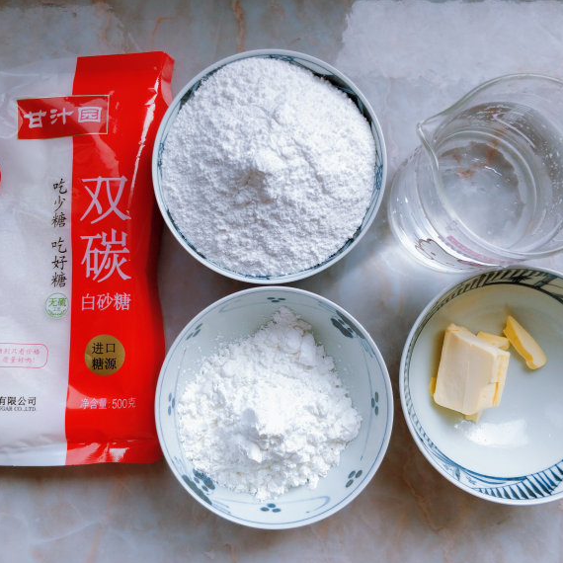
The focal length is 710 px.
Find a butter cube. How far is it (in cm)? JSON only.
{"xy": [469, 372], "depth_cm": 33.6}
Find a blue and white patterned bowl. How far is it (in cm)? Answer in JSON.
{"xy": [349, 369], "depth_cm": 35.2}
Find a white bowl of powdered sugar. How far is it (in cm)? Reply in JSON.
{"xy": [274, 407], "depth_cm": 32.6}
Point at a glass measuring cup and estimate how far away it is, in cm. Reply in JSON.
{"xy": [513, 179], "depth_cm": 34.8}
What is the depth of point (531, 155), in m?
0.342
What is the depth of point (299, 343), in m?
0.347
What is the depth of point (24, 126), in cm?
36.4
